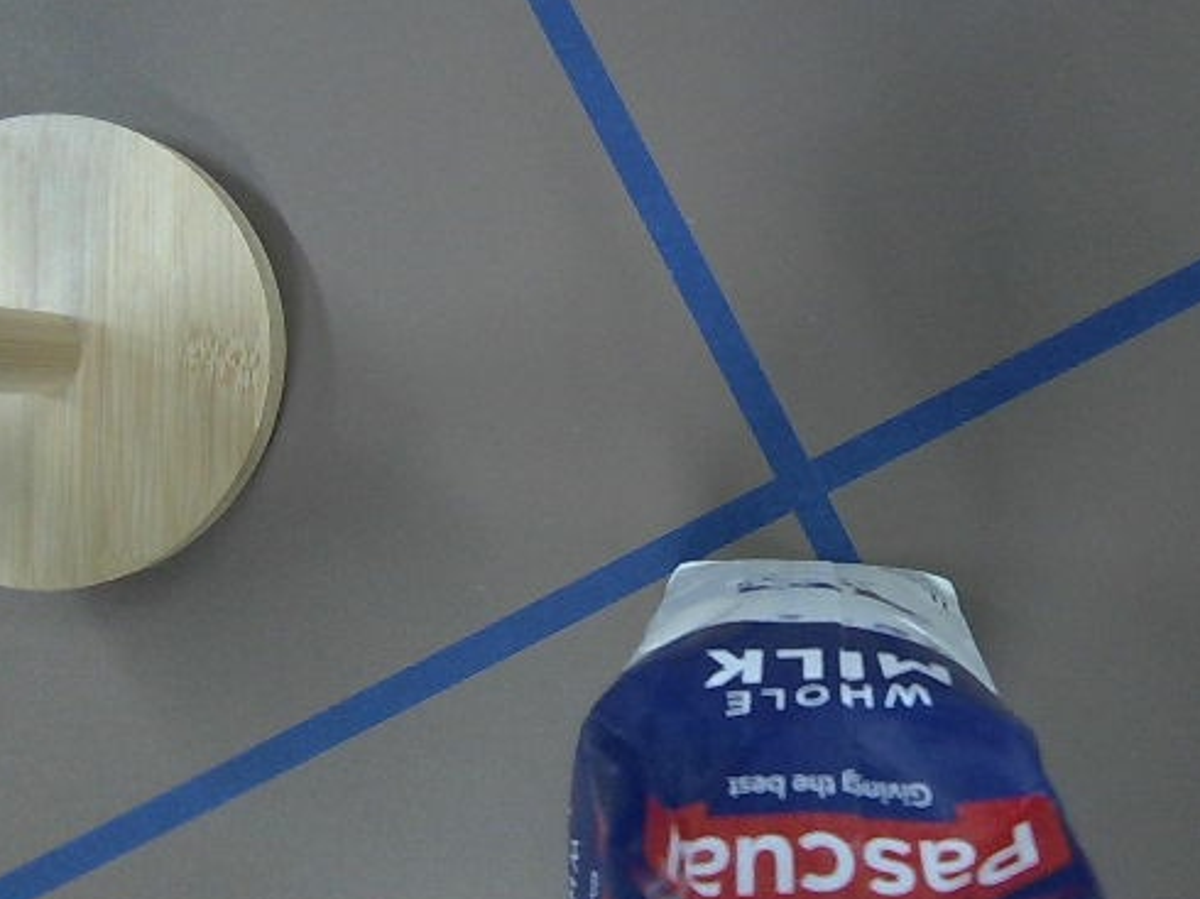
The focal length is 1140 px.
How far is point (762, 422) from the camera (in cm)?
30.3
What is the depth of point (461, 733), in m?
0.308
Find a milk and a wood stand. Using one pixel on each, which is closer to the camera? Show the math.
Milk: pixel (833, 807), depth ≈ 15.2 cm
Wood stand: pixel (84, 380), depth ≈ 30.2 cm
Compare the depths: 15.2 < 30.2
Closer: milk
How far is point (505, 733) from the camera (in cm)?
30.8
